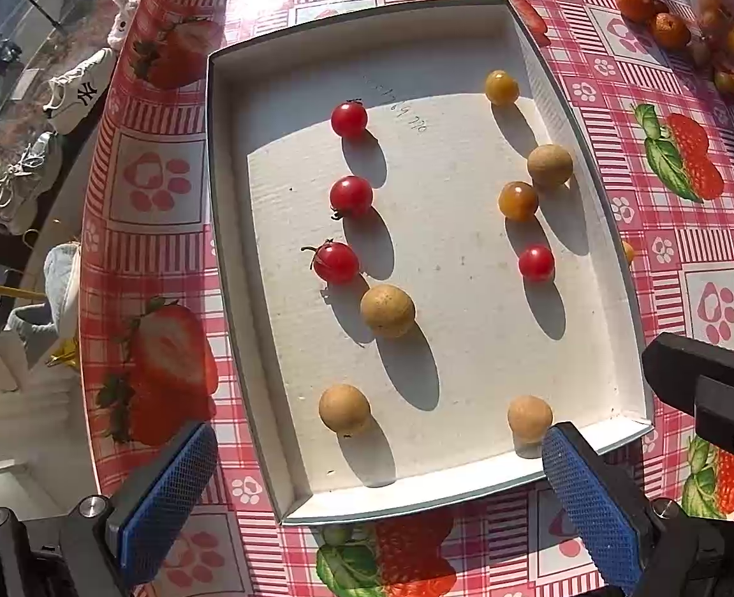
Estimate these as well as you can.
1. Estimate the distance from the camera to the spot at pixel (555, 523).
18.9 cm
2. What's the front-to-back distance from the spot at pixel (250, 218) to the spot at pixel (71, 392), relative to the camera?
53.0 cm
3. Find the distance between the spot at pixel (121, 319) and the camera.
19.5 cm
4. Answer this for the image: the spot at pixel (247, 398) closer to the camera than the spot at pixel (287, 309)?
yes
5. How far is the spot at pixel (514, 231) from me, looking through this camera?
20.9 cm
